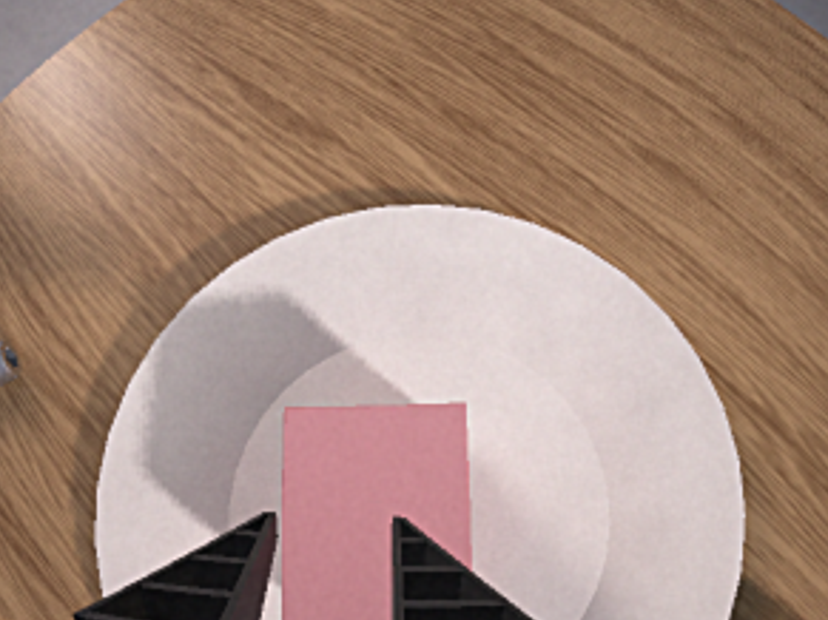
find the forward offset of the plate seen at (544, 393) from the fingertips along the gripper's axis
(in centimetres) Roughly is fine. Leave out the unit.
9
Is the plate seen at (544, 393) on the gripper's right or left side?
right
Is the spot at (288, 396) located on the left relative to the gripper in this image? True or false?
true
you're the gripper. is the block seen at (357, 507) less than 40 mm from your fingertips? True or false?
true
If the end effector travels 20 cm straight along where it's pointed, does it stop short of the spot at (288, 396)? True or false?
false
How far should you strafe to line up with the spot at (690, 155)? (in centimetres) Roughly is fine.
16 to the right
